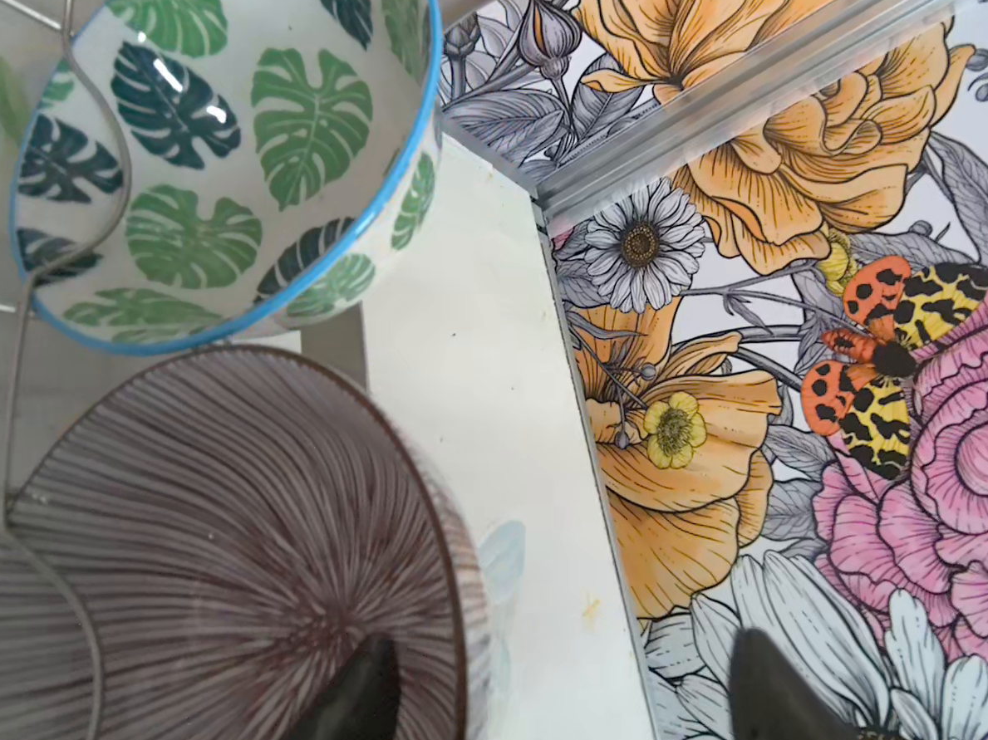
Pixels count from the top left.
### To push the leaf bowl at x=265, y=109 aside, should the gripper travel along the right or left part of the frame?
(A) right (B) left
B

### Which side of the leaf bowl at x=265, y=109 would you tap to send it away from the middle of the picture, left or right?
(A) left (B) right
B

